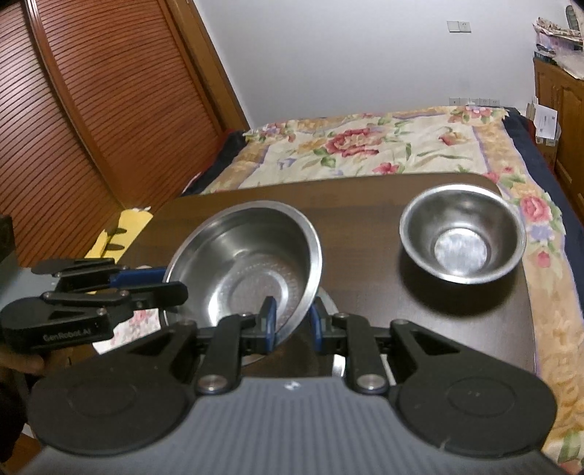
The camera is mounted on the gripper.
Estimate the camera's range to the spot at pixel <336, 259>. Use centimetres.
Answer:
about 29.7 centimetres
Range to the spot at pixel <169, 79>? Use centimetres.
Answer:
about 103.5 centimetres
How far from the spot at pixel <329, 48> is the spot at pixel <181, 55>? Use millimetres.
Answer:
about 1133 millimetres
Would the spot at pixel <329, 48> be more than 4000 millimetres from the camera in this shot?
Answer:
nope
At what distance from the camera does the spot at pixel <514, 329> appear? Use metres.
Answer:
about 0.164 metres
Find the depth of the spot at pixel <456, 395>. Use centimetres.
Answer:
about 4.7 centimetres
